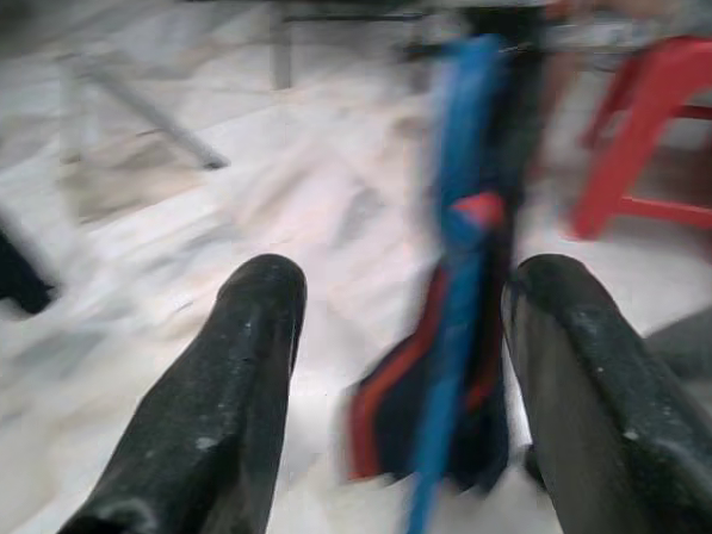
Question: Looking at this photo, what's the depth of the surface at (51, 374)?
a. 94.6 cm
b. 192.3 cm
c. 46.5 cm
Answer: a

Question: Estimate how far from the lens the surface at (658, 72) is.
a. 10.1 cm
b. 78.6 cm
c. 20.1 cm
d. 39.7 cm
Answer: b

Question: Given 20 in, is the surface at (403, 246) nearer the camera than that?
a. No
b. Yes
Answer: a

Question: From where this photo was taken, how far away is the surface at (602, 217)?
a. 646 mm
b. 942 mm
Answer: b

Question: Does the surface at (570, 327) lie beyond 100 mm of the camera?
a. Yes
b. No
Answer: b

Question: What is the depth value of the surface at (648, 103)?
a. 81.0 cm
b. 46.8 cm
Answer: a

